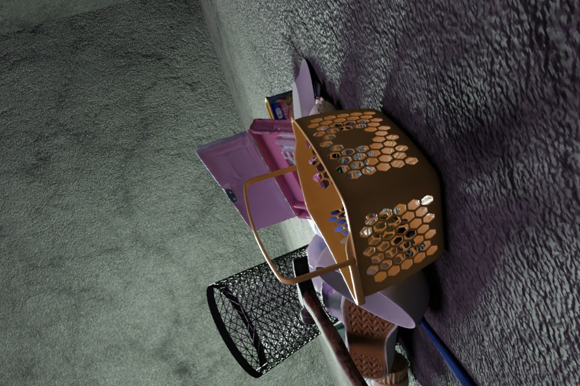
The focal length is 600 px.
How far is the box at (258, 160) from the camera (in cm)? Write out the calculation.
Edge pixels: (253, 119), (274, 225)
Physical size ≈ 17.0 cm
Apparent size = sqrt((274 - 253)^2 + (225 - 119)^2) = 108 px
Depth = focal length * physical size / apparent size = 600 * 17.0 / 108 = 94.4 cm
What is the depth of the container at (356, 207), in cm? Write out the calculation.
Edge pixels: (246, 208), (442, 208)
Physical size ≈ 19.2 cm
Apparent size = 442 - 246 = 196 px
Depth = focal length * physical size / apparent size = 600 * 19.2 / 196 = 58.8 cm
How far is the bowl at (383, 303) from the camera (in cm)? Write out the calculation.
Edge pixels: (308, 262), (428, 303)
Physical size ≈ 14.3 cm
Apparent size = sqrt((428 - 308)^2 + (303 - 262)^2) = 127 px
Depth = focal length * physical size / apparent size = 600 * 14.3 / 127 = 67.6 cm
